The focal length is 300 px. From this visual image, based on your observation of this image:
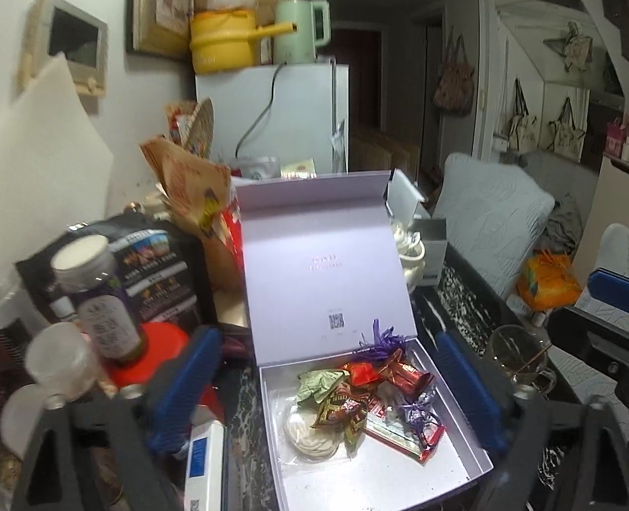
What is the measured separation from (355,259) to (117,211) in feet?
1.620

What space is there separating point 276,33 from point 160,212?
0.612 meters

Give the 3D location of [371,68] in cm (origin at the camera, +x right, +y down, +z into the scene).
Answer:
(71.5, -239.9, 328.5)

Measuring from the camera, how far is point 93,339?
0.693ft

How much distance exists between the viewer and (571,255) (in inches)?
55.48

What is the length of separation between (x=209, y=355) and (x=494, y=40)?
2231 mm

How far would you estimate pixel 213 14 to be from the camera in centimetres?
65.8

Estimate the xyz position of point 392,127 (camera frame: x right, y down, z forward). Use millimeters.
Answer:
(986, -1614, 3479)

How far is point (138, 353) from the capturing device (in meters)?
0.247

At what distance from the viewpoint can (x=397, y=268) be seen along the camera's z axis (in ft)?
1.413

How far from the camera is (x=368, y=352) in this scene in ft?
1.254

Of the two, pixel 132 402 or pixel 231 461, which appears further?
pixel 231 461

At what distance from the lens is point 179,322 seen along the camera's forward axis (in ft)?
1.158

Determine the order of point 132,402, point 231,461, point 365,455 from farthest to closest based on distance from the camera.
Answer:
point 365,455, point 231,461, point 132,402

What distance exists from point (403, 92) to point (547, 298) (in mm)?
2855

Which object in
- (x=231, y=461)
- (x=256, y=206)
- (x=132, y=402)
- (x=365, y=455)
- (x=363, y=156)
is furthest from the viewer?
(x=363, y=156)

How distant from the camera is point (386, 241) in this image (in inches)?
17.43

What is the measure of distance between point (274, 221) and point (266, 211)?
0.021 m

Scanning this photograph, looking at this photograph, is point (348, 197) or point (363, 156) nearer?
point (348, 197)

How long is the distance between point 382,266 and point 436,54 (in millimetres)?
2981

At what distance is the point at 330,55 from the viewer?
3.177 meters

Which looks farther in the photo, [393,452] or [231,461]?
[393,452]

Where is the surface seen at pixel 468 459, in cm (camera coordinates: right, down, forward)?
(18.1, 24.9, 26.5)
